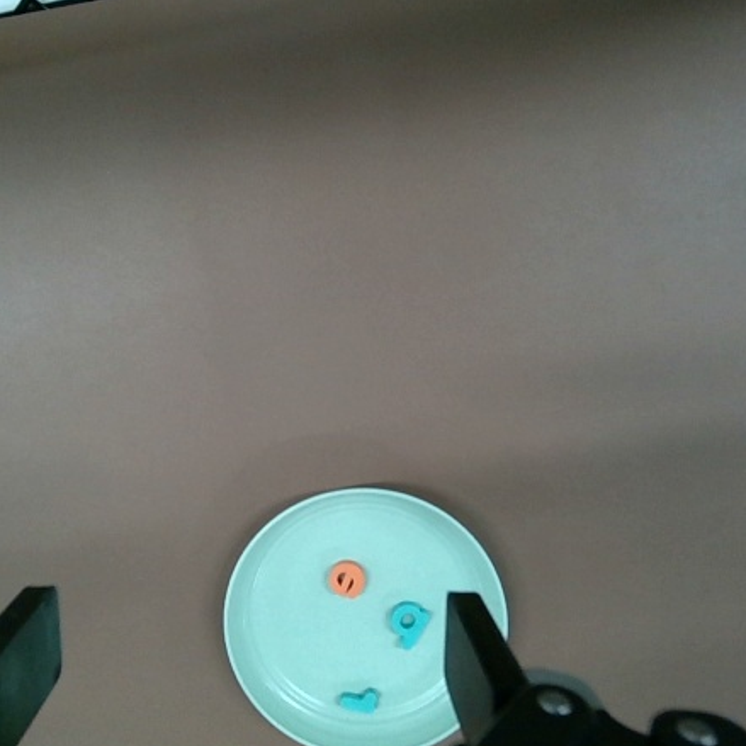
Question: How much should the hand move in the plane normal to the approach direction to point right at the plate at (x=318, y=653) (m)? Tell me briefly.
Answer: Shift 0.026 m to the right and 0.188 m down.

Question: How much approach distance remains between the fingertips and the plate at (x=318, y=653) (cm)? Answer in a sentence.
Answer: To be level with the plate at (x=318, y=653), the gripper must still advance 30.0 cm.

